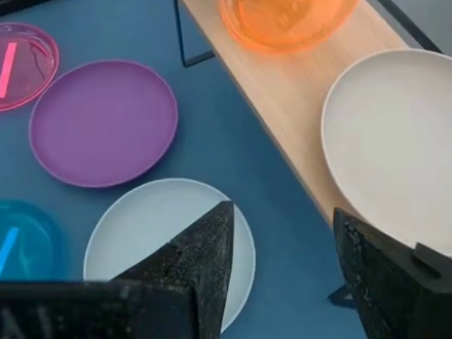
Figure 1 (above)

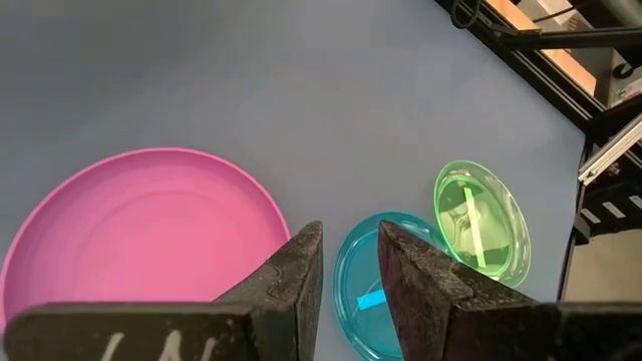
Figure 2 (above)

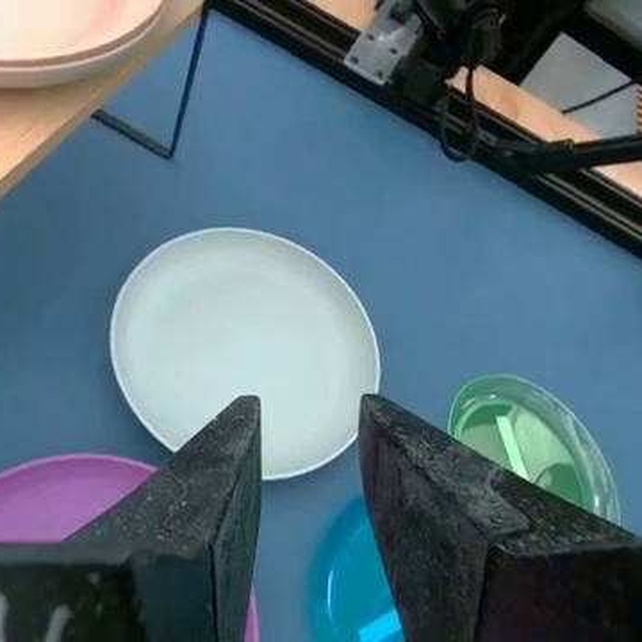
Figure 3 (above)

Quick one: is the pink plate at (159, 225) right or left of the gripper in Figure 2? left
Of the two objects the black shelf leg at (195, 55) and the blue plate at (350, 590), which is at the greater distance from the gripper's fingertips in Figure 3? black shelf leg
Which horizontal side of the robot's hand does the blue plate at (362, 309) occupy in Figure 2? right
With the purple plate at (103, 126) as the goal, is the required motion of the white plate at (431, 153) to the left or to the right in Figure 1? left
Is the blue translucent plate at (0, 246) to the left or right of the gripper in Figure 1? left
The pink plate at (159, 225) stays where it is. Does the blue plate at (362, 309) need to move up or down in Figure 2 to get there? up
